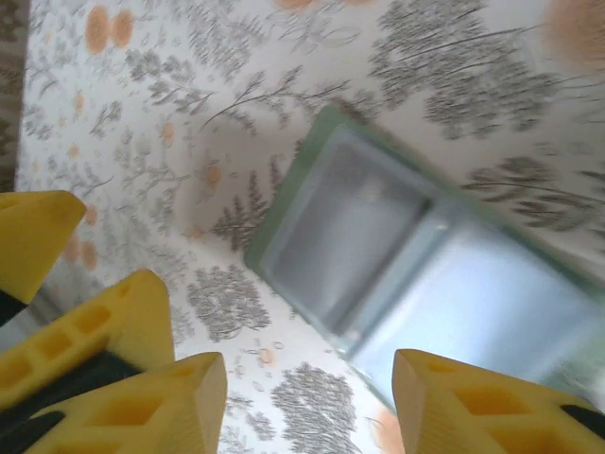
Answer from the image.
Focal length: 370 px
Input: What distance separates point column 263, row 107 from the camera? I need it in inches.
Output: 8.6 inches
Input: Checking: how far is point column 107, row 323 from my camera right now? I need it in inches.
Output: 4.4 inches
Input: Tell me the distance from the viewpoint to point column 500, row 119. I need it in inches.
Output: 5.9 inches
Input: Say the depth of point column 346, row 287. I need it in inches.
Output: 7.7 inches
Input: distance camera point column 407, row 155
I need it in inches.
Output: 6.8 inches
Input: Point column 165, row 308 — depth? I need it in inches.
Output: 5.4 inches
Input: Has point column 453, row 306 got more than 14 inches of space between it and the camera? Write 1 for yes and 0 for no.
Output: 0
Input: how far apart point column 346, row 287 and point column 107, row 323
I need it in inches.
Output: 4.6 inches
